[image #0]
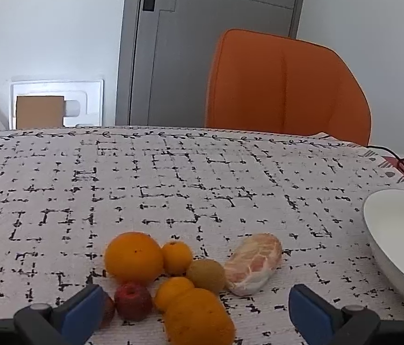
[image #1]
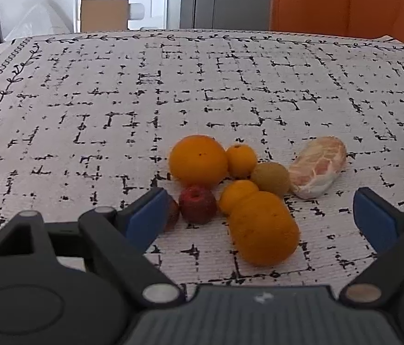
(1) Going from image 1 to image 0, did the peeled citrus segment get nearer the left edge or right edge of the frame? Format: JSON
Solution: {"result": "left edge"}
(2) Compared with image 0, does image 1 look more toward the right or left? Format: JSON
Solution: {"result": "left"}
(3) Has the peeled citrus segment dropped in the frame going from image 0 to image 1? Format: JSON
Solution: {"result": "no"}
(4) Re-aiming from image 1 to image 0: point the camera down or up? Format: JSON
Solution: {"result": "up"}
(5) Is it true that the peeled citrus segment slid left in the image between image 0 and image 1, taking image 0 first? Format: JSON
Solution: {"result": "no"}
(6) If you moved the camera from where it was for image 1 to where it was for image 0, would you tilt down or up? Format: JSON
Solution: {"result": "up"}
